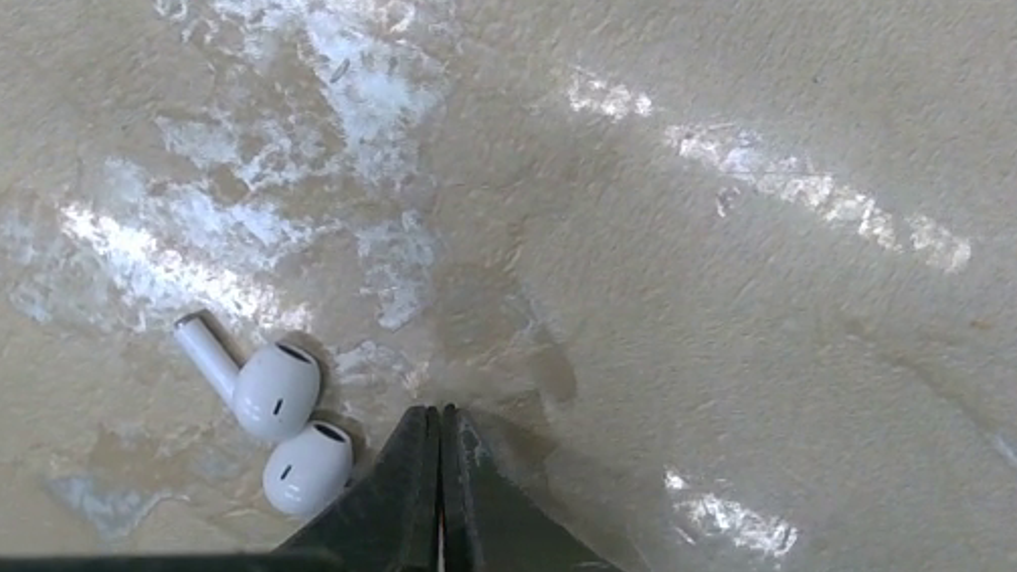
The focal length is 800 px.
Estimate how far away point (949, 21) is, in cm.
12.8
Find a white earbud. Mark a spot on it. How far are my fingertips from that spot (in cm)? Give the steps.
Where the fingertips would meet: at (441, 425), depth ≈ 14.9 cm
White earbud: at (308, 467), depth ≈ 14.9 cm
Ahead = object depth − fingertip depth = 14.9 − 14.9 = 0.0 cm
Right of the fingertips ≈ -2.5 cm
Down from the fingertips ≈ 0.8 cm
Distance = √(ahead² + right² + down²) = √(0.0² + (-2.5)² + 0.8²) = 2.6 cm
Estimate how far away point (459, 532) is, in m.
0.088
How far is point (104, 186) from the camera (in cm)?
15.4
